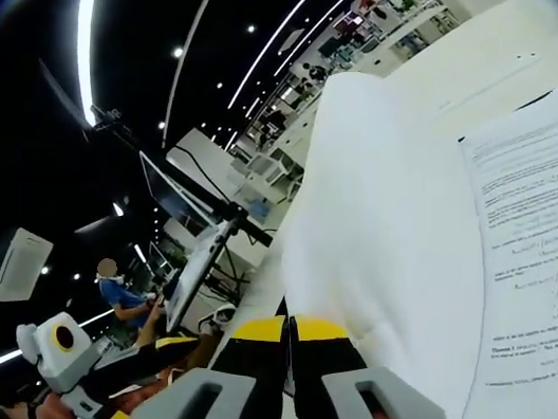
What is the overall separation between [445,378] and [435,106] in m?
0.412

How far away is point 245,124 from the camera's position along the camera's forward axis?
5.365 m

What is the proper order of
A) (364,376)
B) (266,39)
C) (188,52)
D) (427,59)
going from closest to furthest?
(364,376), (427,59), (188,52), (266,39)

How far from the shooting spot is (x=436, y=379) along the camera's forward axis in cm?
8.3

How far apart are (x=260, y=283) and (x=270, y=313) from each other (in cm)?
12.3

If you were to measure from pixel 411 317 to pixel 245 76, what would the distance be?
576.1cm

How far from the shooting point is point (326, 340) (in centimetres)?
8.2

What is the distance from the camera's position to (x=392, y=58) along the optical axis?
1.535 m

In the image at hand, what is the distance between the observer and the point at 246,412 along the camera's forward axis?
4.1 centimetres

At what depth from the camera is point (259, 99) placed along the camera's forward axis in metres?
5.294

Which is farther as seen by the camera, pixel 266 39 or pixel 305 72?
pixel 305 72

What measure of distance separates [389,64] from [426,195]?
2135 millimetres

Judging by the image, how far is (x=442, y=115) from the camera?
0.884 ft

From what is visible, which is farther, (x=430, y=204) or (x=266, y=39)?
(x=266, y=39)

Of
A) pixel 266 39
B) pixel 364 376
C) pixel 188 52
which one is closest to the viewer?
pixel 364 376

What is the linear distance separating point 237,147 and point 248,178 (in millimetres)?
1965

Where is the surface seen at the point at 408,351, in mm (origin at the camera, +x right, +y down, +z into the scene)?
(94, 102, 117)

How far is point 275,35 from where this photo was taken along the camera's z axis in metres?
3.988

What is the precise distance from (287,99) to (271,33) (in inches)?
72.61

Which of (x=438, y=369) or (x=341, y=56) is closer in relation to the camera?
(x=438, y=369)

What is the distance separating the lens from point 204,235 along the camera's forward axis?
563 millimetres

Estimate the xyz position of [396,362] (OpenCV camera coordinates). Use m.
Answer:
(0.086, 0.110, 0.117)

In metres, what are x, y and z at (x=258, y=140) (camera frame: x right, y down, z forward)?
(-0.504, -1.691, 5.260)
